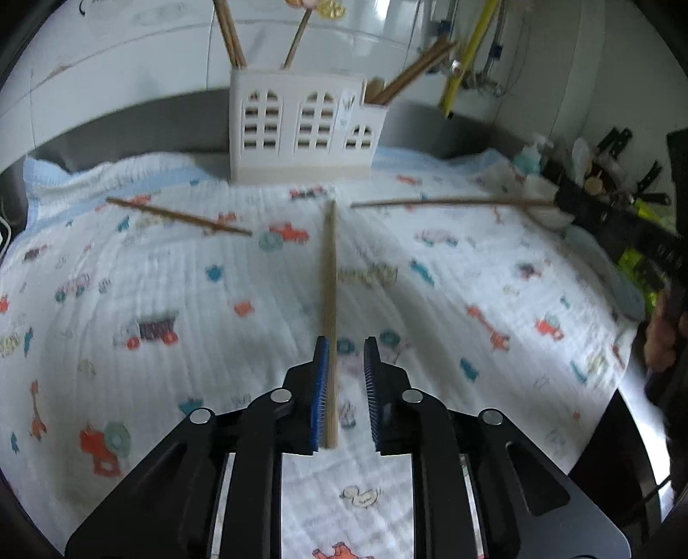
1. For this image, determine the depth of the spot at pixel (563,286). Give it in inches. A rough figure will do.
Roughly 10 inches.
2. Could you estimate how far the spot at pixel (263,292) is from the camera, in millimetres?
It's 185 millimetres away.
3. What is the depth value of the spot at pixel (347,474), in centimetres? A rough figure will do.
About 11 centimetres.
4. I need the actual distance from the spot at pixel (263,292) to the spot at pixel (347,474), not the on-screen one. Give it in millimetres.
133 millimetres or so.
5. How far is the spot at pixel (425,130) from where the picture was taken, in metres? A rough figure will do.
Depth: 0.45 metres.
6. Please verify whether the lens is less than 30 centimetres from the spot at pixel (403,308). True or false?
True
